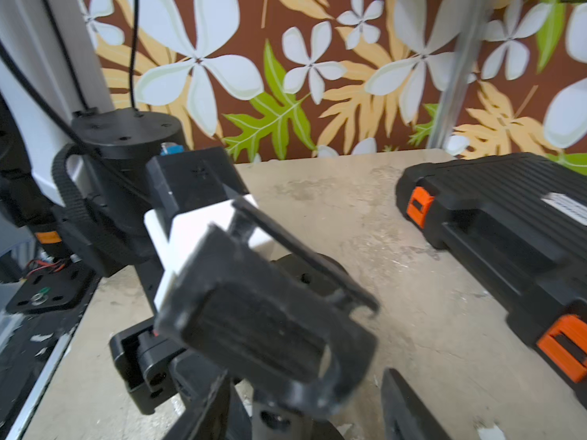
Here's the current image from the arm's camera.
To center the gripper on the black tool case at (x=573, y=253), go left or right? -> Right.
